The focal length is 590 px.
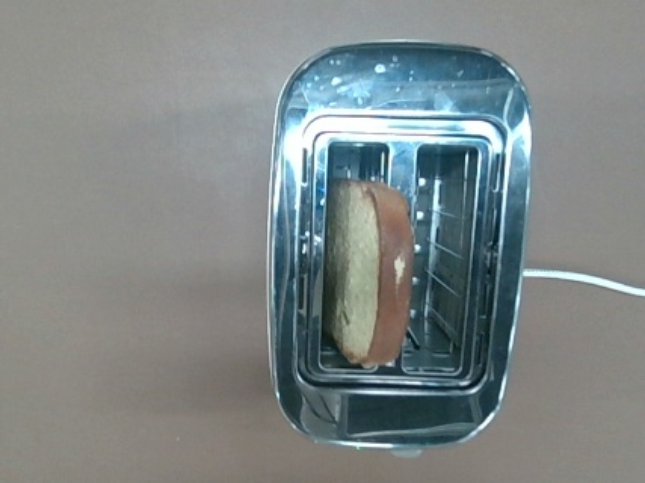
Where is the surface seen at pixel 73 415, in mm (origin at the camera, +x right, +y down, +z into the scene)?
(-246, 172, 551)

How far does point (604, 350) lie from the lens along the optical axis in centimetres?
55.2

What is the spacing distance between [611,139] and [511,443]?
11.59 inches

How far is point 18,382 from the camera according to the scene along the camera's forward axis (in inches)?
21.51

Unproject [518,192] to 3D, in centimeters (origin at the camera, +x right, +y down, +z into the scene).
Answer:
(11.5, -2.8, 35.2)

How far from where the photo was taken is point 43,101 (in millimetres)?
520

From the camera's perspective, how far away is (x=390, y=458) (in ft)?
1.84

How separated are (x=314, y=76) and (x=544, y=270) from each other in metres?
0.31

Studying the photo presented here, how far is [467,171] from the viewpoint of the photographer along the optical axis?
36.3 cm

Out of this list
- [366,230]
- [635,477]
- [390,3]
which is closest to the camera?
[366,230]

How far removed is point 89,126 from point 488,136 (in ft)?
1.16

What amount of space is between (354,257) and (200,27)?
0.944ft

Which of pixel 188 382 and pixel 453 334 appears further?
pixel 188 382

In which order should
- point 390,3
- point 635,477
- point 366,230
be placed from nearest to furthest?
point 366,230 < point 390,3 < point 635,477

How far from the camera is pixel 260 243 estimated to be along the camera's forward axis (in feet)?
1.76

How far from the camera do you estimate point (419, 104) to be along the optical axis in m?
0.34

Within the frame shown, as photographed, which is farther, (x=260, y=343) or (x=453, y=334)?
(x=260, y=343)

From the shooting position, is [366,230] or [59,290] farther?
[59,290]

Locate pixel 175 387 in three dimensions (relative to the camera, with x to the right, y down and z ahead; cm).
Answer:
(-14.2, 14.1, 55.0)

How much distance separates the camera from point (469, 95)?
1.125 ft

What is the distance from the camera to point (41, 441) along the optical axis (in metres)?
0.55

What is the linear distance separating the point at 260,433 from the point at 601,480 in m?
0.34

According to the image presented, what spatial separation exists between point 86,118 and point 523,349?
17.82 inches
